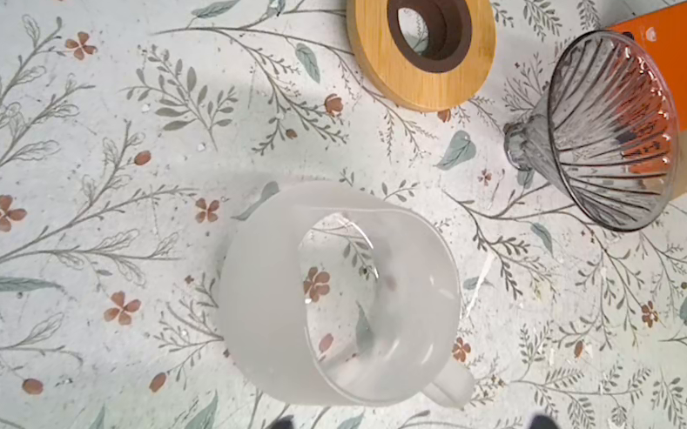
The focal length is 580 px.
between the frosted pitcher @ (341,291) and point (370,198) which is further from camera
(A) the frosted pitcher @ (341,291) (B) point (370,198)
(A)
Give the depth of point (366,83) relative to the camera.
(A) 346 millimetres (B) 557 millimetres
(A)
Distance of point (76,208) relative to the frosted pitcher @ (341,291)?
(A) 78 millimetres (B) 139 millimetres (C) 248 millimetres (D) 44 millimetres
(B)
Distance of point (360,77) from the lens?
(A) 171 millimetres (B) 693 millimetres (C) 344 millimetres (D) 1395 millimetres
(C)
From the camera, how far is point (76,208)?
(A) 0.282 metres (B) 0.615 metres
(A)
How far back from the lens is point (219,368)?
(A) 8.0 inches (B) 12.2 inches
(B)
